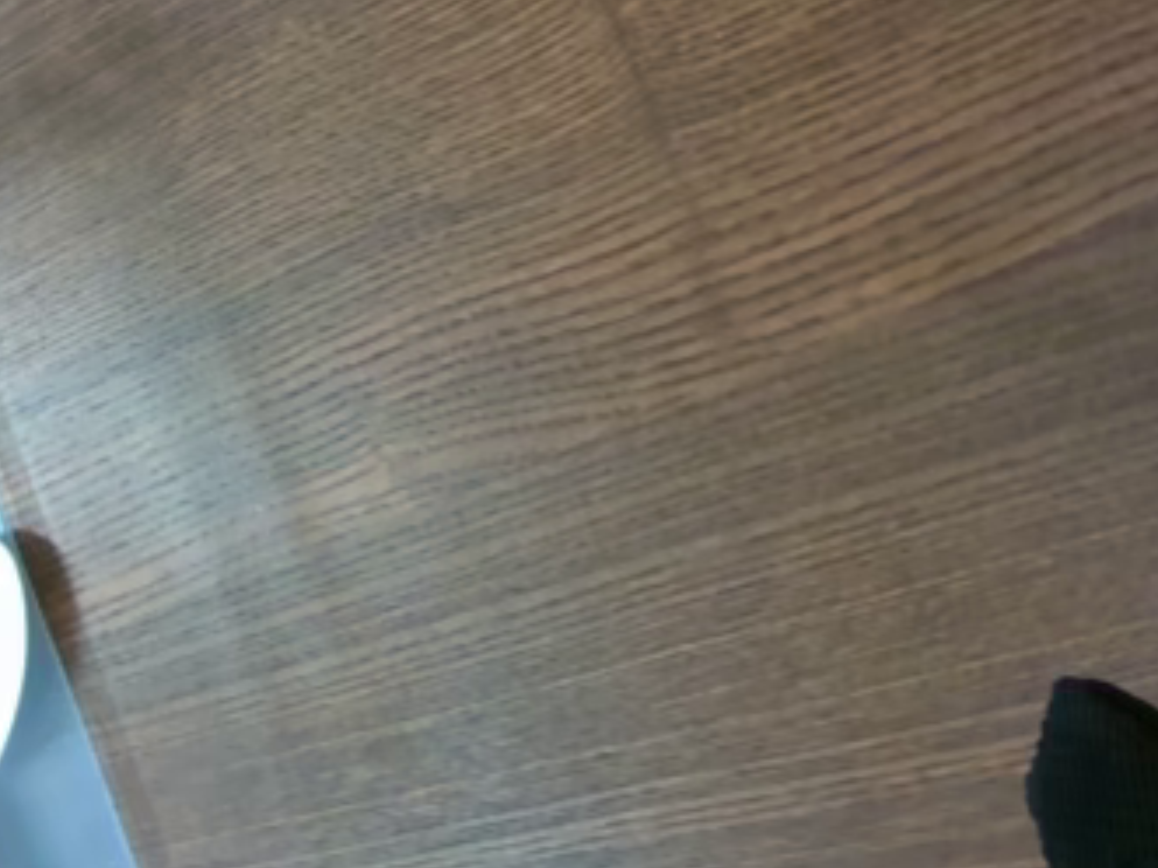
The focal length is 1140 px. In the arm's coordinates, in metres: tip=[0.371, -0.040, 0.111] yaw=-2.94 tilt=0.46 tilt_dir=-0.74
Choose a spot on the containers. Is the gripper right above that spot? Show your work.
Containers: pixel (50, 813)
Where the gripper would land: (673, 462)
Error right in the picture ~ -0.141 m
Error up in the picture ~ -0.091 m
Picture right, in the arm's axes = (cos(yaw), sin(yaw)) = (cos(-2.94), sin(-2.94)) = (-0.980, -0.200)
Picture up, in the arm's axes = (-sin(yaw), cos(yaw)) = (0.200, -0.980)
Move = error right * picture right + error up * picture up = -0.141 * (-0.980, -0.200) + (-0.091) * (0.200, -0.980) = (0.120, 0.117) m
New position = tip + move = (0.371, -0.040) + (0.120, 0.117) = (0.491, 0.077) m
Distance to move = sqrt(0.120**2 + 0.117**2) = 0.168 m
Lined up (within 0.02 m)? 0.168 >= 0.02, so no
